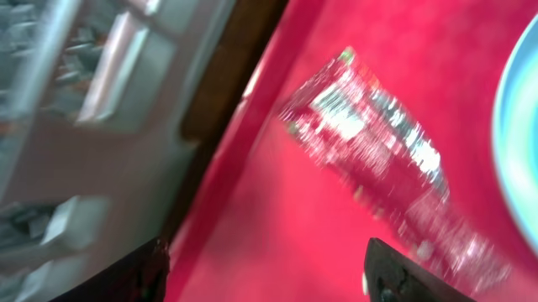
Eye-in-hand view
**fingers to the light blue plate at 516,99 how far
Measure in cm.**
The light blue plate at 516,99 is 14.2 centimetres away.

